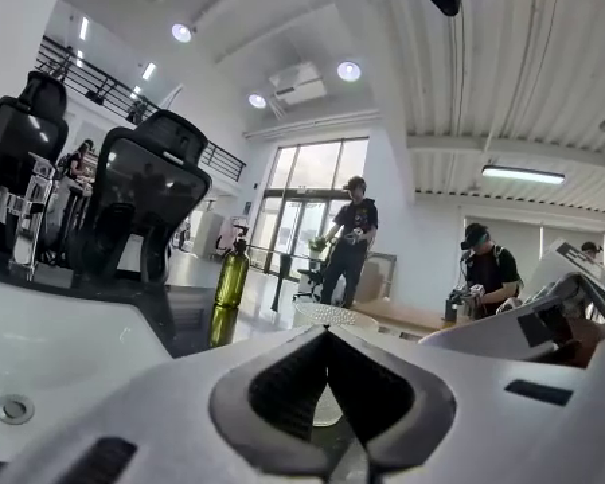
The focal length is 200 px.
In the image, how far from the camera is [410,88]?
5.104 feet

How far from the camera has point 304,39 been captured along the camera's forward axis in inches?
129.70

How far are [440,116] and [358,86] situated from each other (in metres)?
3.075

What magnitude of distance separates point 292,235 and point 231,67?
4.913 m

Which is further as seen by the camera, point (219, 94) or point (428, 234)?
point (219, 94)

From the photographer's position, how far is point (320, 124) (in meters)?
4.504

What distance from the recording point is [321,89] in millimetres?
4105

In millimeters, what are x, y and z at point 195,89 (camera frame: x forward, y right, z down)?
(4249, -2920, -3915)

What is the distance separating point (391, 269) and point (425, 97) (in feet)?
9.150

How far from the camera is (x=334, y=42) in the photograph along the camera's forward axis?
304.9cm

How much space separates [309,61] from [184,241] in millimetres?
5978

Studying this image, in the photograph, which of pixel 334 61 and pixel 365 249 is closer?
pixel 365 249

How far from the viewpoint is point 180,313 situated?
0.435m

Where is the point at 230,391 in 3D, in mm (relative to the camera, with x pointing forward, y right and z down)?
(50, -21, 42)

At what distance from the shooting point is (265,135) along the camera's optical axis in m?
5.536

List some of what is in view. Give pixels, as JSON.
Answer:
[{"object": "cup", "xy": [308, 315]}]

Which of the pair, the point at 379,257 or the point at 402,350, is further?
the point at 379,257

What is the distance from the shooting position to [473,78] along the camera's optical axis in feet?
3.741
